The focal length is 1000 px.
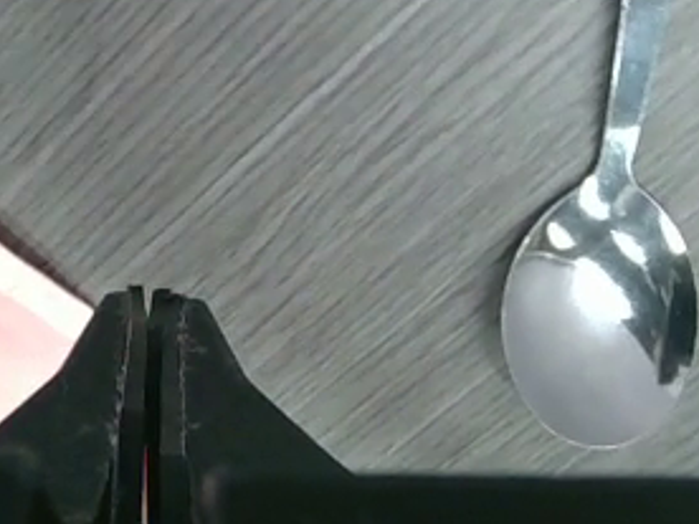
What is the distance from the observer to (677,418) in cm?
22.2

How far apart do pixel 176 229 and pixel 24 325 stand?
3.9cm

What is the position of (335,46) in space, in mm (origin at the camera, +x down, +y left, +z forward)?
(-39, 3, 180)

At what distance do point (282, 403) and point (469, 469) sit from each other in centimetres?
4.4

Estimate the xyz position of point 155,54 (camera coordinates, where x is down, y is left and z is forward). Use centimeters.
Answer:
(-3.8, 3.5, 17.7)

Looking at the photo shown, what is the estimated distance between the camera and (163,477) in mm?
82

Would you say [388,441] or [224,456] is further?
[388,441]

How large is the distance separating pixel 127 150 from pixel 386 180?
1.95 inches

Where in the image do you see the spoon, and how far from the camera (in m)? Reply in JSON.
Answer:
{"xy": [611, 284], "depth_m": 0.193}

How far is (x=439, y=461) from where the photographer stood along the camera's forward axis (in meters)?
0.223

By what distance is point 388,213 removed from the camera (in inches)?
7.69

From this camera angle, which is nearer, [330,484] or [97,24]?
[330,484]

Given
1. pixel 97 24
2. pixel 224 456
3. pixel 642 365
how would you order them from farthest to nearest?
pixel 642 365 > pixel 97 24 > pixel 224 456

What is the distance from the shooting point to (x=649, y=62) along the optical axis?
185 millimetres

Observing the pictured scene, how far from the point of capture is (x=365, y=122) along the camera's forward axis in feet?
0.612

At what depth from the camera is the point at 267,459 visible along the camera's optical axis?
8.6 centimetres

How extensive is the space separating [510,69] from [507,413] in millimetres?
75

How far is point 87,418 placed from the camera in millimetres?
93
